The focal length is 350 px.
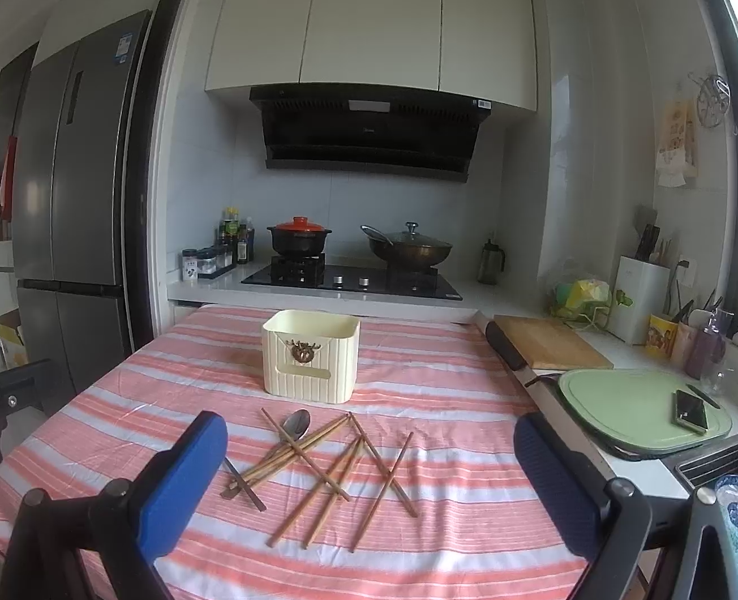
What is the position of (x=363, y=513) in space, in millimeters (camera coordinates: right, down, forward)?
(-7, 251, 354)

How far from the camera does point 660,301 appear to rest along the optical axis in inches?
30.15

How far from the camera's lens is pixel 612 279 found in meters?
0.911

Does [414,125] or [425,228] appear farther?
[425,228]

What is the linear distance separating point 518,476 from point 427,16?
1433 mm

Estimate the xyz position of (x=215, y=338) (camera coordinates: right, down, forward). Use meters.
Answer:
(-0.378, 0.094, 0.798)

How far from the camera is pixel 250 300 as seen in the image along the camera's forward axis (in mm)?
1046

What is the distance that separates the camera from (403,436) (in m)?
0.514

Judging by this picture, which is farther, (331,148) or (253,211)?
(253,211)

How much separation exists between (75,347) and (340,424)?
4.257 ft

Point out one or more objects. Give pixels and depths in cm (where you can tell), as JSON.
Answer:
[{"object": "wooden board", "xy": [551, 348], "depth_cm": 70.2}, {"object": "phone", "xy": [691, 410]}, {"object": "green board", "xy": [642, 408], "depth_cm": 45.3}]

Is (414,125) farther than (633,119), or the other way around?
(414,125)

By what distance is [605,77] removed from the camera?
32.37 inches

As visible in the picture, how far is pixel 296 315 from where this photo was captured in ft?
2.240

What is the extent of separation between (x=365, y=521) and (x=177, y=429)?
0.321m

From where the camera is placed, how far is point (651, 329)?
0.755m

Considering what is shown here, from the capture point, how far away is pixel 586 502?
0.205 ft

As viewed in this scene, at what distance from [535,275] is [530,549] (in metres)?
0.985
